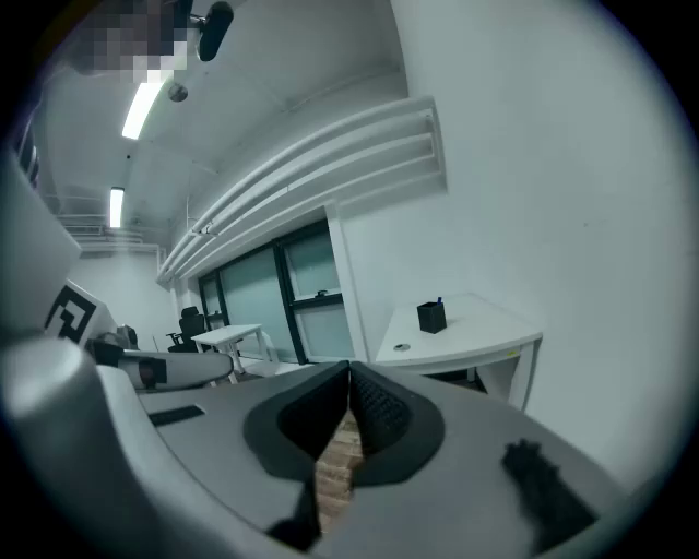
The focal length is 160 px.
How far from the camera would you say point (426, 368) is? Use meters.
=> 0.511 meters
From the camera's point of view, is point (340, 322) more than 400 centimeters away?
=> no
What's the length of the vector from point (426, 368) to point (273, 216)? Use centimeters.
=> 198.8 centimeters
